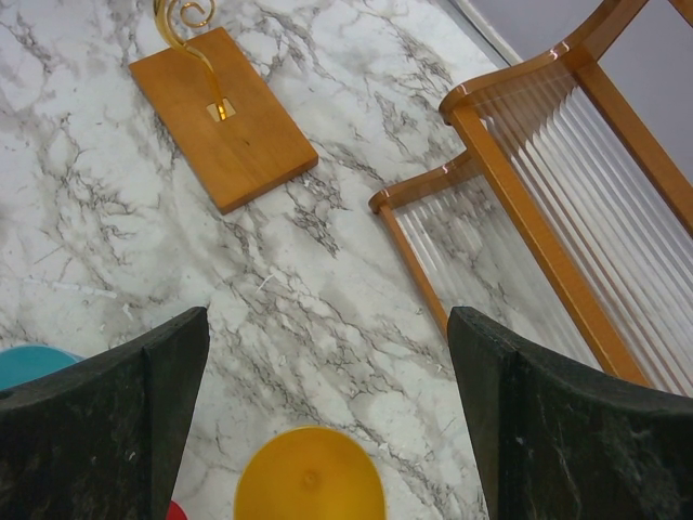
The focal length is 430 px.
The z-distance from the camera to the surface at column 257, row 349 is 40.7 centimeters.
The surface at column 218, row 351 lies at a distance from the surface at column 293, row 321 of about 7.7 centimeters.
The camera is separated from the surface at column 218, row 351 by 40.3 centimeters.
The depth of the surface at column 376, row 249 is 45.2 centimeters.
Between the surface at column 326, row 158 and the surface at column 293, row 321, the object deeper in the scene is the surface at column 326, row 158.
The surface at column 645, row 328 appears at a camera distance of 45.2 centimeters.
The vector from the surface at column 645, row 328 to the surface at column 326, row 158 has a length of 39.3 centimeters.
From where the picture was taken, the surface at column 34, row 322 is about 39.6 centimeters away.
